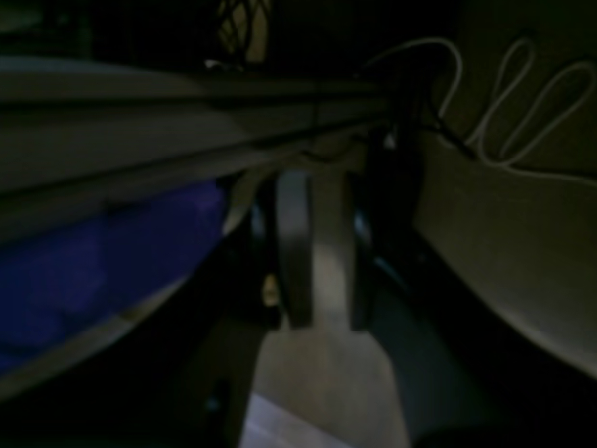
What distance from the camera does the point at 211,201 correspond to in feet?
0.696

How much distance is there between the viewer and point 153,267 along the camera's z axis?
187mm

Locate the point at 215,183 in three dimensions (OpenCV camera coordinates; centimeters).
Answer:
(-4.8, -2.3, 22.0)

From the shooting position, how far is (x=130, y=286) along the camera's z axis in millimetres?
177

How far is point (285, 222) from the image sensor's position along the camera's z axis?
9.1 centimetres

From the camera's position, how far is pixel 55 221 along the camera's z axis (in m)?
0.153

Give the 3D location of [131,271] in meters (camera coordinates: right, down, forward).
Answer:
(-0.077, 0.022, 0.177)

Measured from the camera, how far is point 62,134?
0.148 m

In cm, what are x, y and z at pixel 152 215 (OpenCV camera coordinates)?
(-6.9, -0.4, 18.3)

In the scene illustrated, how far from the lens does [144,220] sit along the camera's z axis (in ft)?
0.584

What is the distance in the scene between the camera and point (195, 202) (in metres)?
0.204

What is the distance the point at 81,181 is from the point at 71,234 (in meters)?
0.022

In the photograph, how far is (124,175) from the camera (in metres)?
0.174

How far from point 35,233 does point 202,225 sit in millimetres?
78

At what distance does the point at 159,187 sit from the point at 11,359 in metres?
0.091
